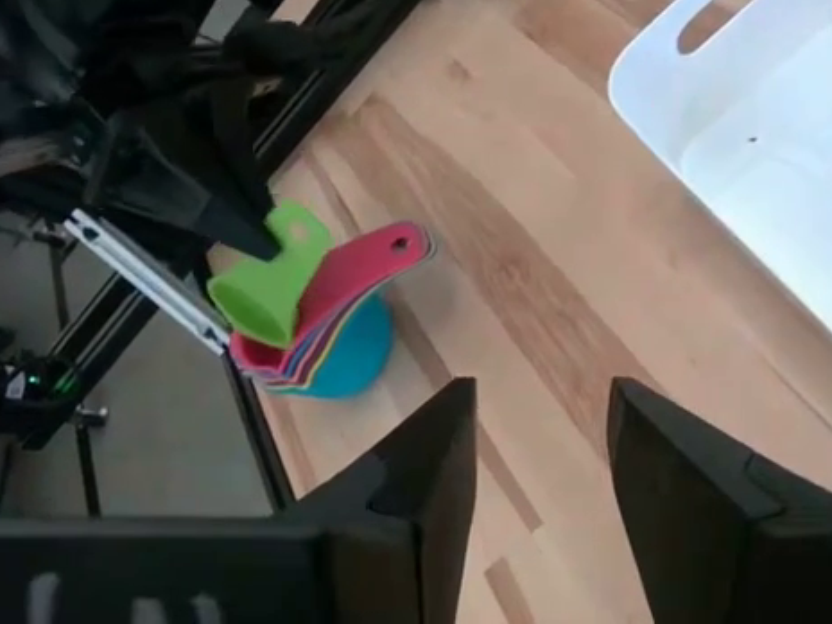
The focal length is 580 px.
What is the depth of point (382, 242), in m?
0.330
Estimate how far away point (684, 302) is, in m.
0.289
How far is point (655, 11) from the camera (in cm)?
34.7
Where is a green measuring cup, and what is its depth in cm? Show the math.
Location: (257, 289)
Edges: (242, 332), (294, 203)
Size in pixels = sqrt((294 - 242)^2 + (332 - 203)^2) = 139 px
Physical size: about 7.0 cm
Depth = focal length * physical size / size in pixels = 580 * 7.0 / 139 = 29.2 cm
